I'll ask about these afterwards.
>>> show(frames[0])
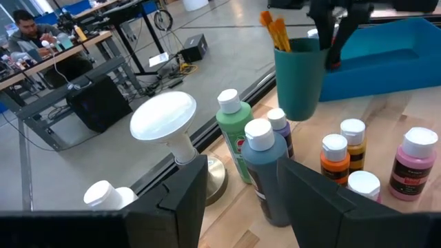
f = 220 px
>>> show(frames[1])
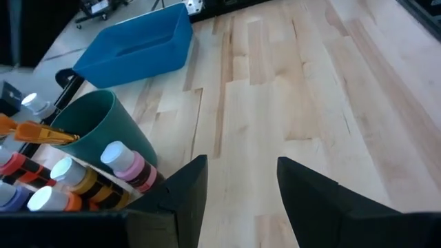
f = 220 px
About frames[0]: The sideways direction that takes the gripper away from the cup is left.
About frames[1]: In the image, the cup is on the left.
